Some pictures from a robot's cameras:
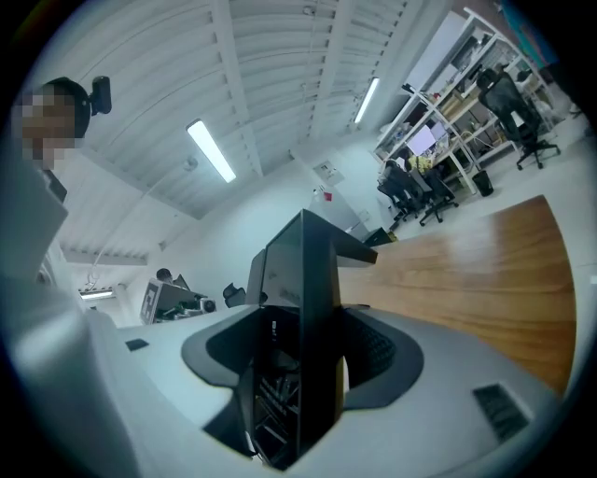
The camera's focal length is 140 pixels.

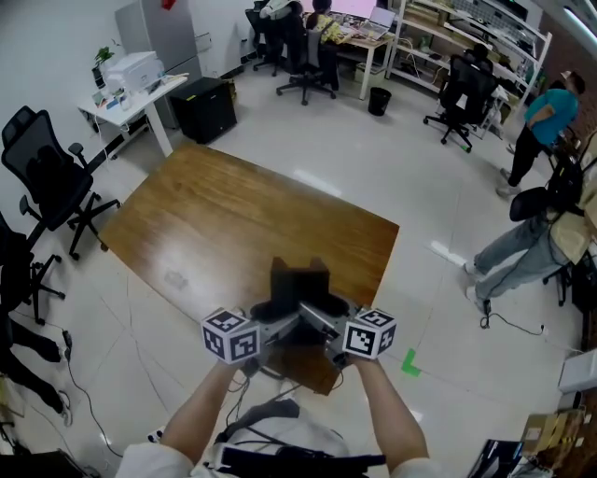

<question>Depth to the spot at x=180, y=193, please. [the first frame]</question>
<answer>190 cm</answer>
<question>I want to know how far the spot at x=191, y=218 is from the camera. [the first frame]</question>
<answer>236 cm</answer>
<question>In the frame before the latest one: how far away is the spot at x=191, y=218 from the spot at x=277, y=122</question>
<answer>241 cm</answer>
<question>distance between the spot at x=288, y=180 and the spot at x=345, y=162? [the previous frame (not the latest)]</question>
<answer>139 cm</answer>
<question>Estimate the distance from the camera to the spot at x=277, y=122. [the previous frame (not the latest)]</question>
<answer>202 cm</answer>
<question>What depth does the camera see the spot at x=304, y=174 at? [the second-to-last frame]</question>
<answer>295 cm</answer>
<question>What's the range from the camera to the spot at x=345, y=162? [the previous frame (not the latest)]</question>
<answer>293 cm</answer>
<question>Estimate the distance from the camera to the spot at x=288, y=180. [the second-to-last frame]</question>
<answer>290 cm</answer>
